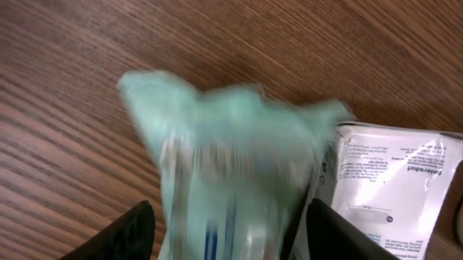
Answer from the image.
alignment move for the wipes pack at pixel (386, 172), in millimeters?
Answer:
Slide 79mm right and 2mm up.
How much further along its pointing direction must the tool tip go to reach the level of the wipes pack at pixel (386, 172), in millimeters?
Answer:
25mm or so.
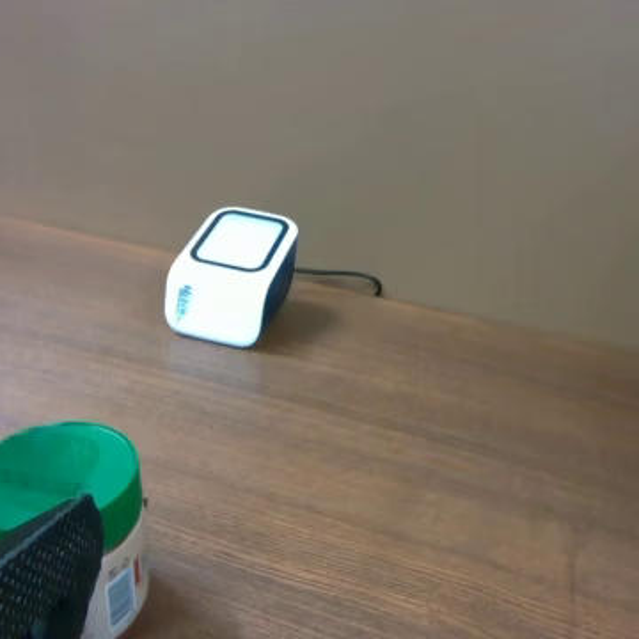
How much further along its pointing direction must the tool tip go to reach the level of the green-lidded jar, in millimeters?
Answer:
118mm or so.
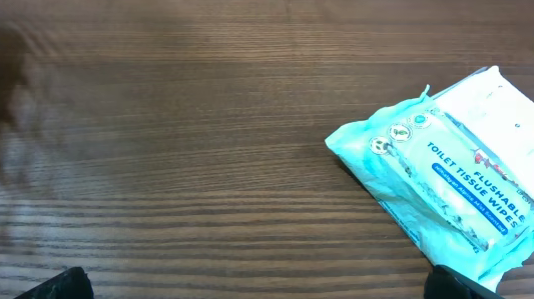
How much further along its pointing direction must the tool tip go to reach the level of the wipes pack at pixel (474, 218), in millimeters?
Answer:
75mm or so.
